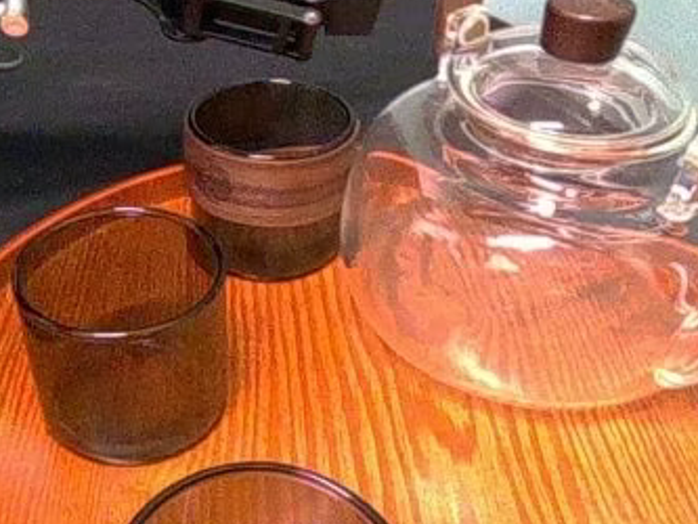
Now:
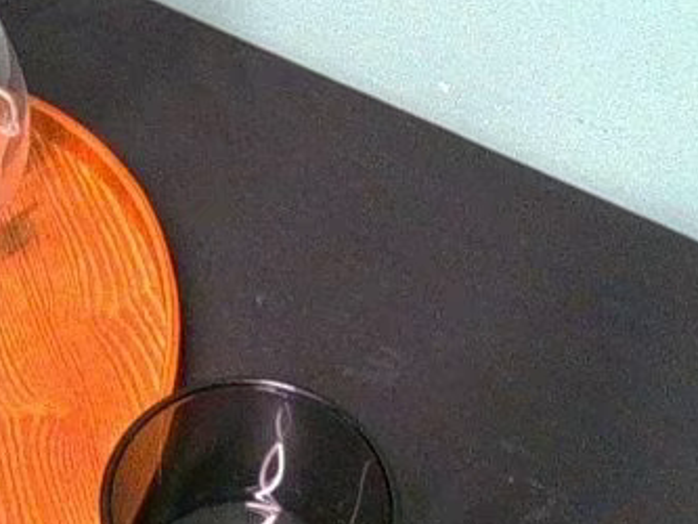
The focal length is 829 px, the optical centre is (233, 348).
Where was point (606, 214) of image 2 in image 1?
out of view
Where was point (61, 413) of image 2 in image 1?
out of view
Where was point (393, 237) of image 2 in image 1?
out of view
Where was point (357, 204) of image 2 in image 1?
out of view
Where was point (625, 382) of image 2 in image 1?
out of view
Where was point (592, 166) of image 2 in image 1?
out of view
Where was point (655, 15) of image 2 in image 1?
out of view
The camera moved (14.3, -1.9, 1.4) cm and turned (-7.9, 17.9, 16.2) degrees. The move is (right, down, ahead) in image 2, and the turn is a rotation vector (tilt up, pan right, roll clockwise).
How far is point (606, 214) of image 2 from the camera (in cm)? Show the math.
In image 1: out of view, so can't triangulate
Depth ≈ 32.7 cm
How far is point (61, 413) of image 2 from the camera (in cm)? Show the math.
In image 1: out of view, so can't triangulate
Depth ≈ 26.0 cm
